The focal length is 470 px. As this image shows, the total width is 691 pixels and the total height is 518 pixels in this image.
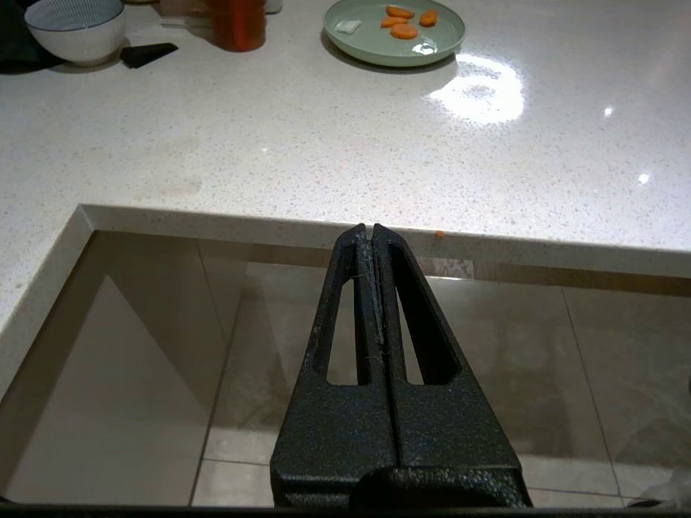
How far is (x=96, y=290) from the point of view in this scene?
510mm

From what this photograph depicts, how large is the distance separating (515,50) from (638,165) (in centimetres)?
26.8

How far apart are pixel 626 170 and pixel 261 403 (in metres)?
0.981

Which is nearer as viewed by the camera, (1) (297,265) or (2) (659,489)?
(2) (659,489)

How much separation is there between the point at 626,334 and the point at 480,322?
1.416 feet

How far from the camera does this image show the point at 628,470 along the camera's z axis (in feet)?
3.782

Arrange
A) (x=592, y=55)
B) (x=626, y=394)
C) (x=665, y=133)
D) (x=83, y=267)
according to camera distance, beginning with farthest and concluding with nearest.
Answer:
1. (x=626, y=394)
2. (x=592, y=55)
3. (x=665, y=133)
4. (x=83, y=267)

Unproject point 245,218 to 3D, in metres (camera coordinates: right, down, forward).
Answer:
(-0.095, -0.039, 0.443)

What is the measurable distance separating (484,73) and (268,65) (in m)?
0.288

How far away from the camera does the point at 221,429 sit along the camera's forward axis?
1159mm

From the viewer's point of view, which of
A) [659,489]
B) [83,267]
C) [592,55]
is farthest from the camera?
[659,489]

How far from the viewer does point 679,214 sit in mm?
483

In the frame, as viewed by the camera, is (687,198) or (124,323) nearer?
(687,198)

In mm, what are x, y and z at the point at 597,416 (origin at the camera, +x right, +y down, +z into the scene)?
(656, 411, 1242)

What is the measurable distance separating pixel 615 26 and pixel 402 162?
0.511m

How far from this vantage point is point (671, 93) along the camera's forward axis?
24.91 inches

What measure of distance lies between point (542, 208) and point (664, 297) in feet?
4.325

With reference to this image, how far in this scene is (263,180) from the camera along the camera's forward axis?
475 mm

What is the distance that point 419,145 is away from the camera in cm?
52.9

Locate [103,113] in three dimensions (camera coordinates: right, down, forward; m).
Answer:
(-0.282, -0.169, 0.537)

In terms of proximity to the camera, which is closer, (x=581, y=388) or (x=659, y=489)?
(x=659, y=489)

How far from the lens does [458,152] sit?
52.6cm

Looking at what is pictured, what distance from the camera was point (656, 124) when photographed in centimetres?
58.3
